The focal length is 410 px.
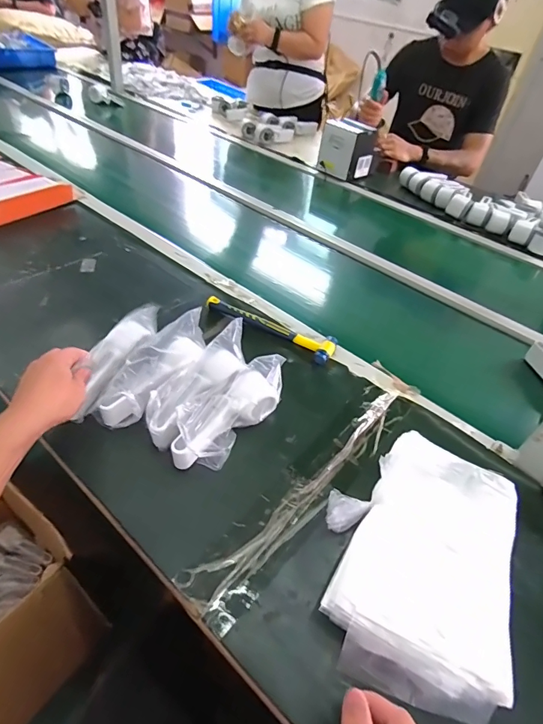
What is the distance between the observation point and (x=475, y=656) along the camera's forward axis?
357 mm

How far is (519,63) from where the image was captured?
80.94 inches

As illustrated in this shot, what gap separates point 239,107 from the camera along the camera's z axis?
1.657 meters

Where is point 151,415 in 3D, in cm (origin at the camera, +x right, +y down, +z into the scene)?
(-14.8, 6.6, 50.0)

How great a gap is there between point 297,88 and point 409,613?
1.837 m

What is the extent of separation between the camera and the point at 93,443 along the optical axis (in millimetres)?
530

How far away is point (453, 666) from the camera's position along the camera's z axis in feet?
1.152

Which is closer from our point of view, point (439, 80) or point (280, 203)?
point (439, 80)

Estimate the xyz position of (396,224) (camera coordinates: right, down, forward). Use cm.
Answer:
(54.4, -59.7, 176.5)

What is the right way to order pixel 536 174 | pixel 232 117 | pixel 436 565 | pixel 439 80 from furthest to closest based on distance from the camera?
pixel 536 174 > pixel 232 117 > pixel 439 80 > pixel 436 565

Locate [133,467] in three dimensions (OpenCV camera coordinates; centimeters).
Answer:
(-17.8, 13.7, 52.4)

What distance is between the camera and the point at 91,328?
733 mm

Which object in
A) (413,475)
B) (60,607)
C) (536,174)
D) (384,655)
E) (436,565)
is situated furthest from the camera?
(536,174)

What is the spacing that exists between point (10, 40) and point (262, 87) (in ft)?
4.000

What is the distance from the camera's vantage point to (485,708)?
347mm

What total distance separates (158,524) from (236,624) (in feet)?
0.516

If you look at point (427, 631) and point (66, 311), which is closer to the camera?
point (427, 631)

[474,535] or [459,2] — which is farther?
[459,2]

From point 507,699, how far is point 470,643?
0.155ft

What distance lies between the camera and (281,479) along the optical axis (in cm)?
51.5

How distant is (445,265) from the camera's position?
2.096 meters

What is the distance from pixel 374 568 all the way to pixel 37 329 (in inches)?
24.82

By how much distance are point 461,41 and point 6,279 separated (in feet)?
4.800
